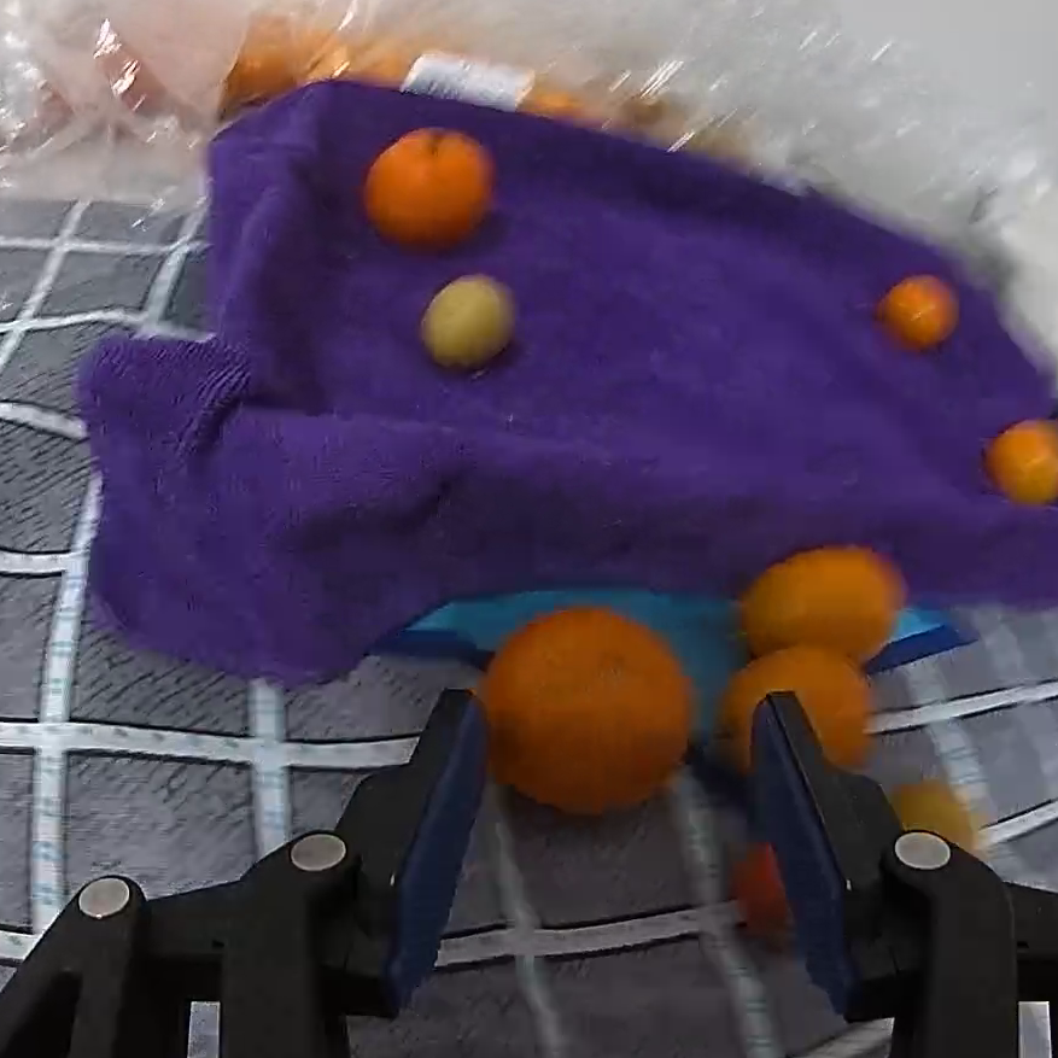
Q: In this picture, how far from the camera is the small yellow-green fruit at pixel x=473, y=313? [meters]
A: 0.190 meters.
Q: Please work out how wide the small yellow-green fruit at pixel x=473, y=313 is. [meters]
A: 0.028 meters.
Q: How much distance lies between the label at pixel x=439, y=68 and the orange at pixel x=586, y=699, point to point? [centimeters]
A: 31.1 centimeters.
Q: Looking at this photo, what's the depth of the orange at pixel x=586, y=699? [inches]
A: 4.9 inches.
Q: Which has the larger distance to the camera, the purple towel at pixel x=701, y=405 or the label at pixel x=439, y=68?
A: The label.
